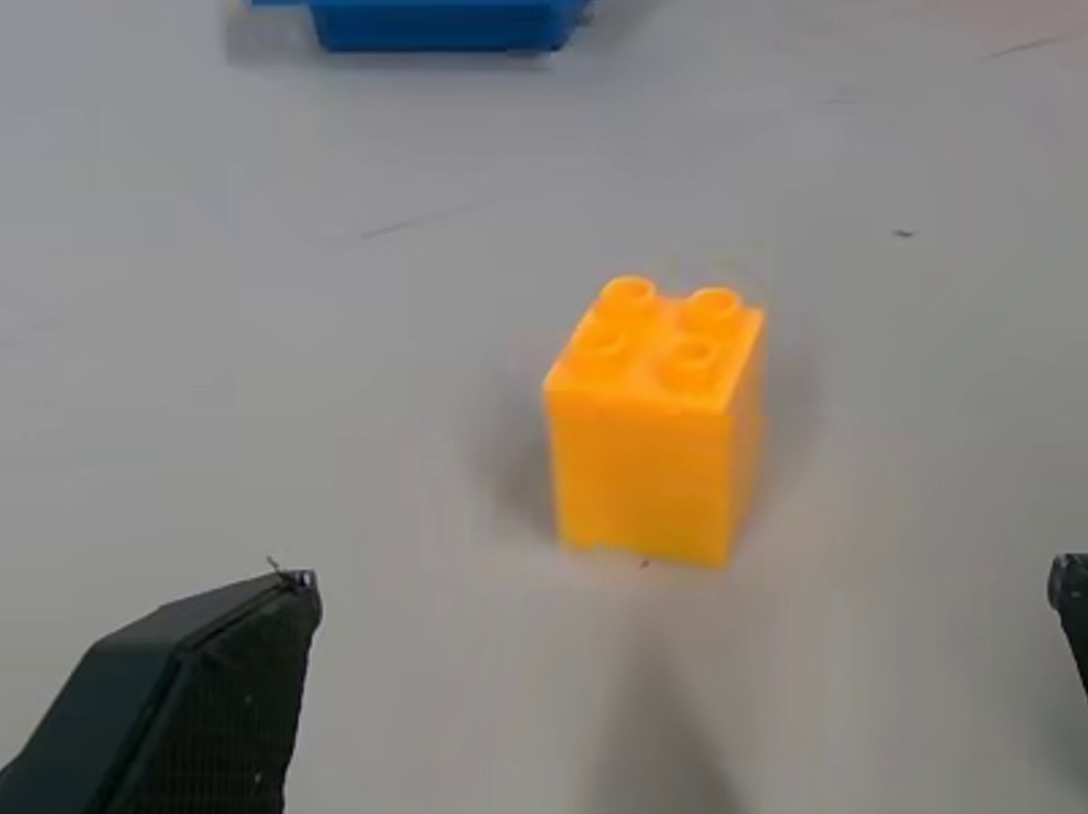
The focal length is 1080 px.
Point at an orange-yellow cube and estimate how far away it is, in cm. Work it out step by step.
Pixel: (657, 375)
Opposite edges: (635, 553), (668, 300)
Size in the image = √((668 - 635)² + (553 - 300)²) = 255 px
Physical size ≈ 4.4 cm
Distance = focal length · physical size / size in the image = 1080 · 4.4 / 255 = 18.6 cm
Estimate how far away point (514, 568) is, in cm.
19.8
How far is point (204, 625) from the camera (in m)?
0.078
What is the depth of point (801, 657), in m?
0.178
